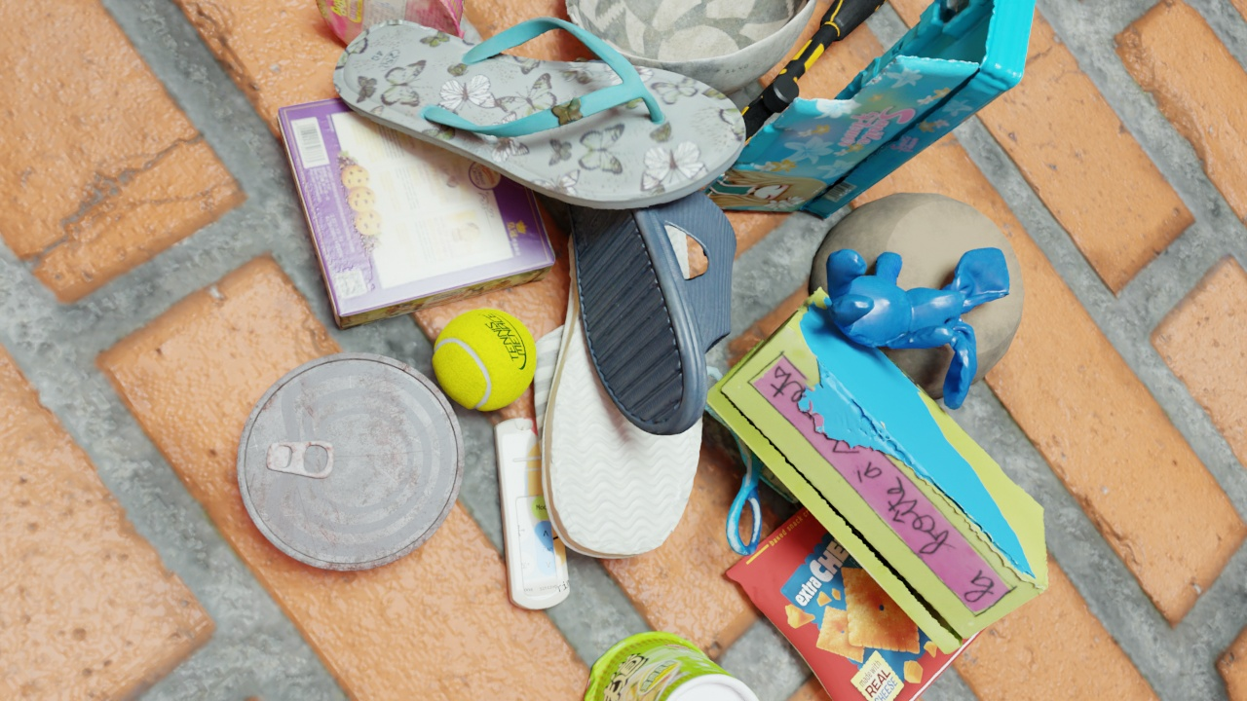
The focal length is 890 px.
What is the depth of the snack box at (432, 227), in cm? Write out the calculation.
Opposite edges: (315, 248), (533, 194)
Actual size: about 15.0 cm
Apparent size = sqrt((533 - 315)^2 + (248 - 194)^2) = 225 px
Depth = focal length * actual size / apparent size = 890 * 15.0 / 225 = 59.3 cm
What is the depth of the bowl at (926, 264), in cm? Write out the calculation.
Opposite edges: (846, 215), (1005, 354)
Actual size: about 15.9 cm
Apparent size = sqrt((1005 - 846)^2 + (354 - 215)^2) = 211 px
Depth = focal length * actual size / apparent size = 890 * 15.9 / 211 = 67.1 cm
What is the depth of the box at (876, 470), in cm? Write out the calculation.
Opposite edges: (763, 342), (1019, 606)
Actual size: about 24.2 cm
Apparent size = sqrt((1019 - 763)^2 + (606 - 342)^2) = 368 px
Depth = focal length * actual size / apparent size = 890 * 24.2 / 368 = 58.5 cm
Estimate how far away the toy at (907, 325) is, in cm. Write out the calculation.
Opposite edges: (827, 292), (1009, 292)
Actual size: about 11.7 cm
Apparent size = 1009 - 827 = 182 px
Depth = focal length * actual size / apparent size = 890 * 11.7 / 182 = 57.2 cm
